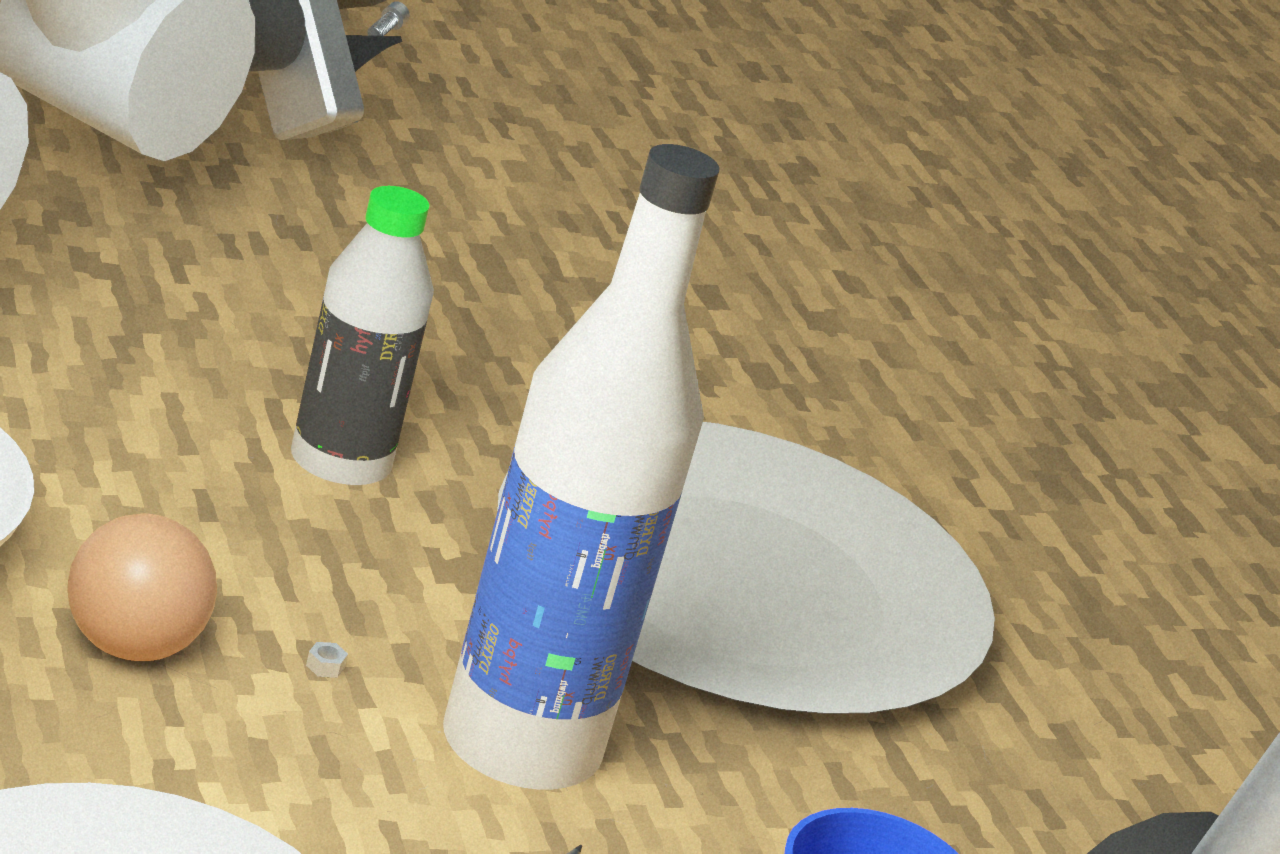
Q1. What's the depth to the plate at <808, 585>?
A1. It's 1.48 m away.

Q2. How far is the point at <746, 636> from where the picture was taken?
A2. That's 1.43 m.

Q3. Camera-to-ball at <142, 587> range?
A3. The camera is 1.25 m from the ball at <142, 587>.

Q4. Could you estimate how far the point at <703, 845> is from the camera?
A4. The point at <703, 845> sits about 1.28 m away.

Q5. How far is the point at <795, 565> from where the picture was taken?
A5. It's about 1.50 m away.

Q6. Compute the depth of the bottle at <367, 345> in camera coordinates.
A6. The camera is 1.42 m from the bottle at <367, 345>.

Q7. So how far is the ball at <142, 587> from the point at <329, 665>?
A7. Somewhere around 0.11 m.

